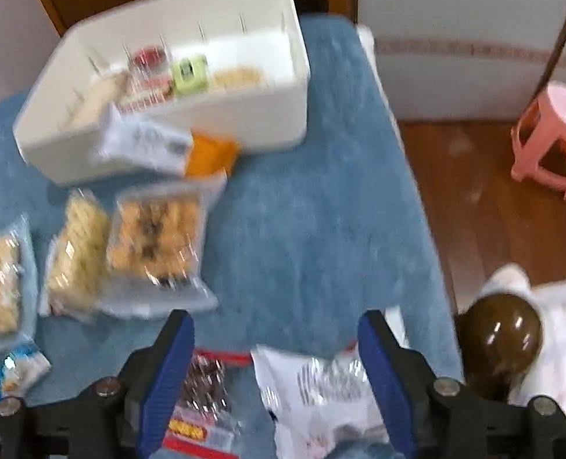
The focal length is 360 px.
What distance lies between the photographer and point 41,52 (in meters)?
1.213

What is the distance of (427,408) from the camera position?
0.069 m

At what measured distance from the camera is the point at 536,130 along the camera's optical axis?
3.010 feet

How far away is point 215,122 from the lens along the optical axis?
0.293 m

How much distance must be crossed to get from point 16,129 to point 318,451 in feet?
1.344

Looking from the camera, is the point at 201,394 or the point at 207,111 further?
the point at 207,111

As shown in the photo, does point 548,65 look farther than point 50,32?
No

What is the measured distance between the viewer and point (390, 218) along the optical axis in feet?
0.968

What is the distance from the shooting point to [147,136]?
10.62 inches

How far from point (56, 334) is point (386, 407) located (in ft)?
1.031

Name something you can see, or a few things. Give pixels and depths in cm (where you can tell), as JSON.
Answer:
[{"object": "white packet", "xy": [321, 405], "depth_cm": 18.4}, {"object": "white bin", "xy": [217, 115], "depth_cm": 28.6}, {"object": "red-edged dark snack packet", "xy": [205, 400], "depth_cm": 22.9}, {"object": "brown knob", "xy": [501, 336], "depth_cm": 33.3}, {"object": "pink stool", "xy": [559, 138]}]

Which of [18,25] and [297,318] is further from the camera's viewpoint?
[18,25]

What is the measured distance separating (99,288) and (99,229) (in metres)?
0.050

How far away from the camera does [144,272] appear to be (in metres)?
0.255

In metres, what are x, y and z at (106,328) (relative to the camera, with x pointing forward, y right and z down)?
(0.275, -0.154, 0.088)

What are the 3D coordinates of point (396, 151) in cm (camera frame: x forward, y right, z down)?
(32.7, 11.0, -7.6)

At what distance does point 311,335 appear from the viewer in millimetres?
258

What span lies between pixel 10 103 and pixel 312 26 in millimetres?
541
